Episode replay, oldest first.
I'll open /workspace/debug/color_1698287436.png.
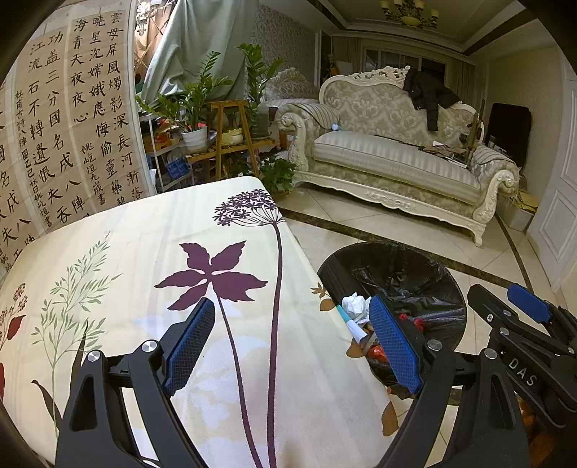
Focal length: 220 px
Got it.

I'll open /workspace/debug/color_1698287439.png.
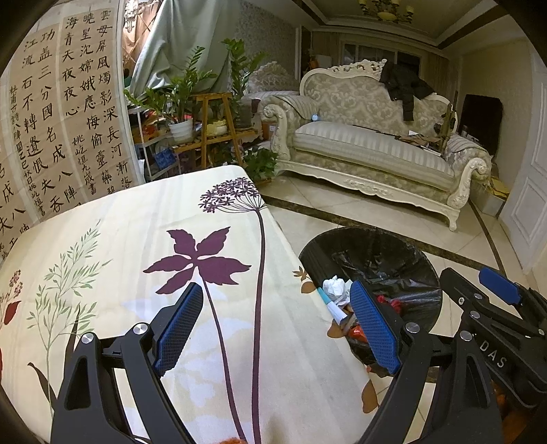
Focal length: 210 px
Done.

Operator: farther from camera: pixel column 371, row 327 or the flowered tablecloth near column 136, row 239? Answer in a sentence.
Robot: Between pixel column 371, row 327 and the flowered tablecloth near column 136, row 239, the one lying at greater depth is the flowered tablecloth near column 136, row 239.
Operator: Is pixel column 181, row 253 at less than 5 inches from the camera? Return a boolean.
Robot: False
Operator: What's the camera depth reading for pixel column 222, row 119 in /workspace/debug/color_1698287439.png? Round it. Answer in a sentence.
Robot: Looking through the camera, pixel column 222, row 119 in /workspace/debug/color_1698287439.png is about 47 inches away.
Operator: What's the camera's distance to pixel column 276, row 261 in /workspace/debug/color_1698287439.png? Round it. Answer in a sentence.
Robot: Looking through the camera, pixel column 276, row 261 in /workspace/debug/color_1698287439.png is about 10 inches away.
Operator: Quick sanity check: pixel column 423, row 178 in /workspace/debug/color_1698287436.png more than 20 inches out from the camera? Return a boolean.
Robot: True
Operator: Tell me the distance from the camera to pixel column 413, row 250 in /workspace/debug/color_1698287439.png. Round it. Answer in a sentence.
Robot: The picture puts pixel column 413, row 250 in /workspace/debug/color_1698287439.png at a depth of 14 inches.
